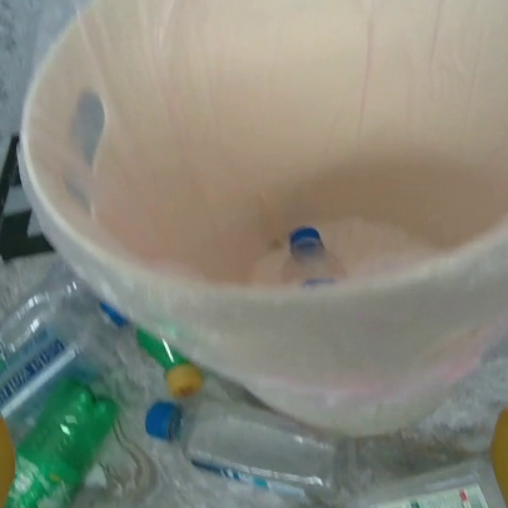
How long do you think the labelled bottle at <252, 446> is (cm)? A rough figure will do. 16 cm.
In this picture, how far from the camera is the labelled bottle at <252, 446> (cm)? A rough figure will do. 38 cm.
